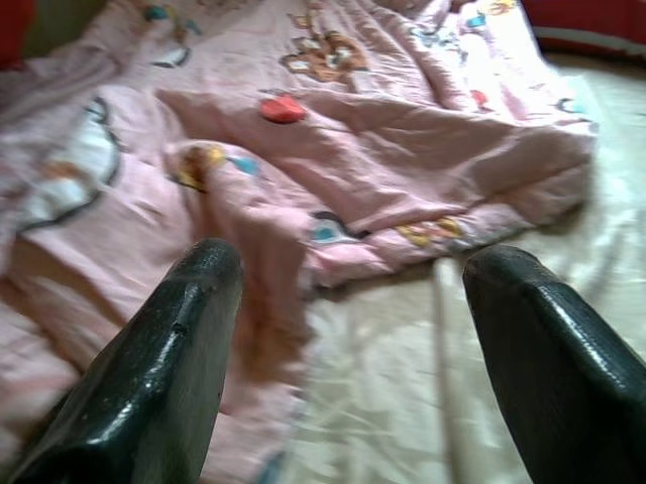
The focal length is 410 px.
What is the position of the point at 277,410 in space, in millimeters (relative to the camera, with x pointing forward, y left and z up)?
(318, 38, -133)

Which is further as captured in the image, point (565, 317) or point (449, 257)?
point (449, 257)

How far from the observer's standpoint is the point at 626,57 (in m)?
0.896

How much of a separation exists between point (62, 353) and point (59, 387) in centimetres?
2.7

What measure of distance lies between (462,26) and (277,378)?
0.908 m

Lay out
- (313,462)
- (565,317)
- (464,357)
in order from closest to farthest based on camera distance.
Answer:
1. (565,317)
2. (313,462)
3. (464,357)

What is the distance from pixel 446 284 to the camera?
0.436 metres

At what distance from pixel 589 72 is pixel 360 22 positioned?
0.513 m

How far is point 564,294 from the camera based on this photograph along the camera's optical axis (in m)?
0.071

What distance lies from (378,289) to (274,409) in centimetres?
17.0

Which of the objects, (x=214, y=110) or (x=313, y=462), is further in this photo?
(x=214, y=110)

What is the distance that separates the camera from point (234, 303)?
0.099m

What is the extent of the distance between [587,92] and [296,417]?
0.863 meters

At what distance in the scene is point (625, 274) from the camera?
0.480 m

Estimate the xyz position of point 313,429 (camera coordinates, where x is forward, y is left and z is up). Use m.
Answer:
(0.330, 0.010, -0.153)

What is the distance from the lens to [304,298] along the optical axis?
0.336m

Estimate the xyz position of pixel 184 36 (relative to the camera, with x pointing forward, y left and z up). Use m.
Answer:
(0.761, 0.267, 0.388)

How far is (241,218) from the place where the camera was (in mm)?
351

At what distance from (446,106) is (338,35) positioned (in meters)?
0.325

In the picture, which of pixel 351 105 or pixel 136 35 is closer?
pixel 351 105

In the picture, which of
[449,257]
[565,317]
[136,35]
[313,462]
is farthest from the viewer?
[136,35]

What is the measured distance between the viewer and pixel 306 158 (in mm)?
499

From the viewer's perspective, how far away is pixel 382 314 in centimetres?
41.2
